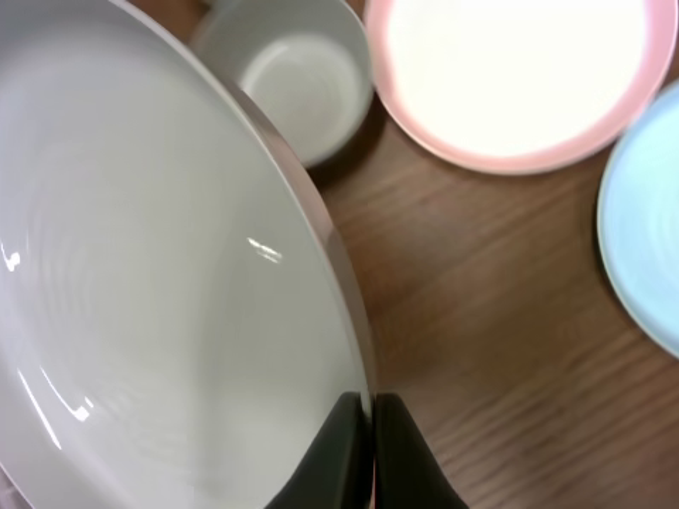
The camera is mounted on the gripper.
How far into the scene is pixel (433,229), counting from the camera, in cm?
approximately 29.7 centimeters

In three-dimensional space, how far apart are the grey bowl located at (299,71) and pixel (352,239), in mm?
approximately 124 millimeters

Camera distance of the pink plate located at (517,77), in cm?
approximately 28.7 centimeters

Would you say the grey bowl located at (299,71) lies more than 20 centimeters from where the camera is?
yep

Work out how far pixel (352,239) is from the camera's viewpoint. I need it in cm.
approximately 30.9 centimeters

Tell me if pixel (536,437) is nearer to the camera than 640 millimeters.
yep

